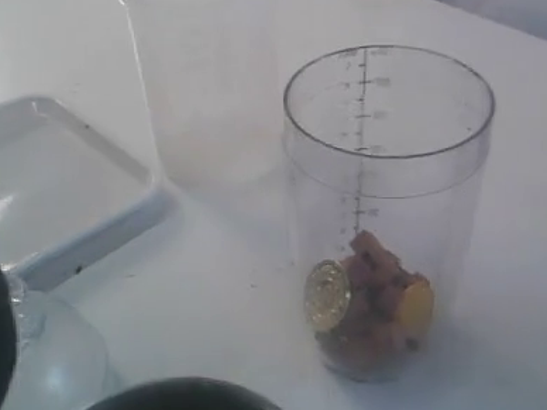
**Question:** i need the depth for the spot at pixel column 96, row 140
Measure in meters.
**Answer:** It's roughly 0.519 m from the lens.

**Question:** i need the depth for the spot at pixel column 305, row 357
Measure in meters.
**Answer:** It's roughly 0.373 m from the lens.

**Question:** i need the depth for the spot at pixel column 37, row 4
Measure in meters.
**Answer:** It's roughly 0.716 m from the lens.

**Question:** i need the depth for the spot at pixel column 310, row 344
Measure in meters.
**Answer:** It's roughly 0.378 m from the lens.

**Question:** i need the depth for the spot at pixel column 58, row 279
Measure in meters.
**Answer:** It's roughly 0.421 m from the lens.

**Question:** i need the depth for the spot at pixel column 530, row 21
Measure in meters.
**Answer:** It's roughly 0.647 m from the lens.

